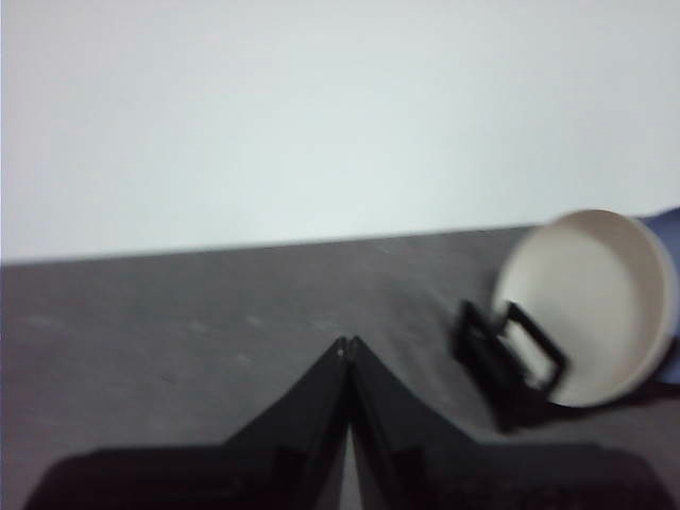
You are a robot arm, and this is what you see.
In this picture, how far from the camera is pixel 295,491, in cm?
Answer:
It's 6.8 cm away.
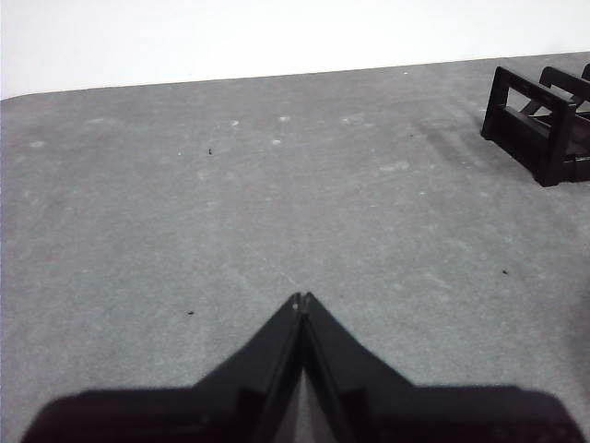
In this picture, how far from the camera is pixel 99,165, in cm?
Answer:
It's 44.6 cm away.
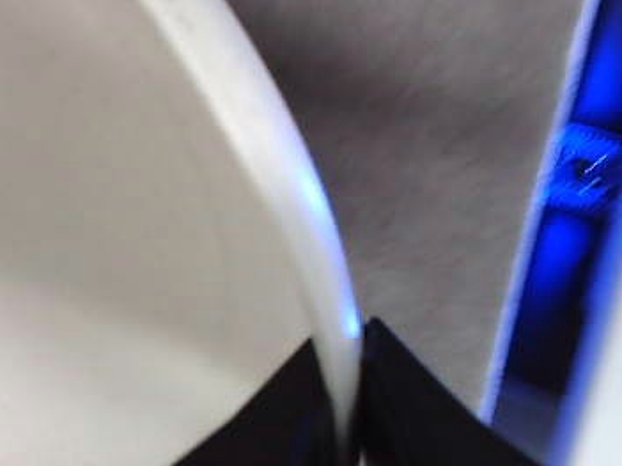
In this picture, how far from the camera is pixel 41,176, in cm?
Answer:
It's 15.3 cm away.
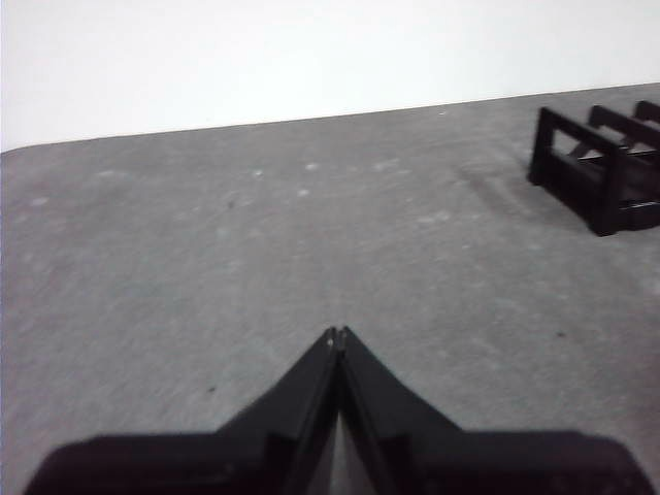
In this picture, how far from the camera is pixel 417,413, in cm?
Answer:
It's 8.5 cm away.
